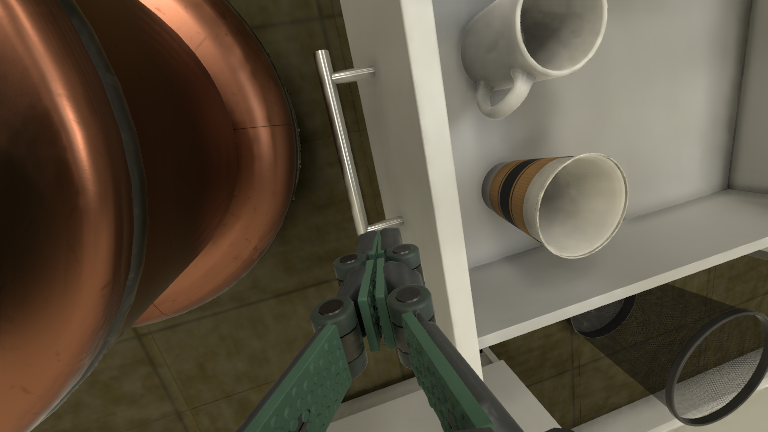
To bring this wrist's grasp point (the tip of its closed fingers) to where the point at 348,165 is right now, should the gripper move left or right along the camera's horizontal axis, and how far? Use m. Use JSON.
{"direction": "left", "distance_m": 0.028}

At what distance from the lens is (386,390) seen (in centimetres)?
76.9

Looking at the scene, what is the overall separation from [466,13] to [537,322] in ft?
0.992

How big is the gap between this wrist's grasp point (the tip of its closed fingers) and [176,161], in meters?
0.164

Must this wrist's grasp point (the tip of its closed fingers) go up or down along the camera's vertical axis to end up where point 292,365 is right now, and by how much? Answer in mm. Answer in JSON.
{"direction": "down", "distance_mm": 17}

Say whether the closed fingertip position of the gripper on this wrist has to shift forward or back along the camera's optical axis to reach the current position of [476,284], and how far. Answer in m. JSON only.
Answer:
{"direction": "forward", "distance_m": 0.173}

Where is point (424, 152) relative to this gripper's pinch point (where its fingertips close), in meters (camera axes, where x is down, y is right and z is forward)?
(-0.062, 0.025, 0.013)

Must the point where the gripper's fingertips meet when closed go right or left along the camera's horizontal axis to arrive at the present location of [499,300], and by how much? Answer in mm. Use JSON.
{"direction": "right", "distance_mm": 116}

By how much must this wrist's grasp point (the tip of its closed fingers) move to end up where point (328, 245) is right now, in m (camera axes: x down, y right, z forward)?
(0.038, -0.117, 0.486)

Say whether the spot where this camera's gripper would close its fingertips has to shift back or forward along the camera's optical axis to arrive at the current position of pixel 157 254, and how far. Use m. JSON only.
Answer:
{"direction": "forward", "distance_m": 0.035}

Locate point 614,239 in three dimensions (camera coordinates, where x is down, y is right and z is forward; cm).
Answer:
(2.9, 28.1, 37.4)

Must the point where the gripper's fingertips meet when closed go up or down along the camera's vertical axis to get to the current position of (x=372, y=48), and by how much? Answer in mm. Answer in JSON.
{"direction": "up", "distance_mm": 152}

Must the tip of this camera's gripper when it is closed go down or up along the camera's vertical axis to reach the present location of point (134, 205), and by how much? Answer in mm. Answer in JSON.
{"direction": "up", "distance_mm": 30}

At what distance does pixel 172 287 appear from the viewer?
0.412 metres

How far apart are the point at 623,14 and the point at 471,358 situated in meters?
0.405

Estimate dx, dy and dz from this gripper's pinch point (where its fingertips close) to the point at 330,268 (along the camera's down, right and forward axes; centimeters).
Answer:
(9.0, -11.5, 50.0)

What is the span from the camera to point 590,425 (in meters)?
0.982

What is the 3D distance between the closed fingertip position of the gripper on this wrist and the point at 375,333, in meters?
0.056

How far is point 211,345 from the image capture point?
65.0cm

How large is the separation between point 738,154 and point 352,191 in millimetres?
546
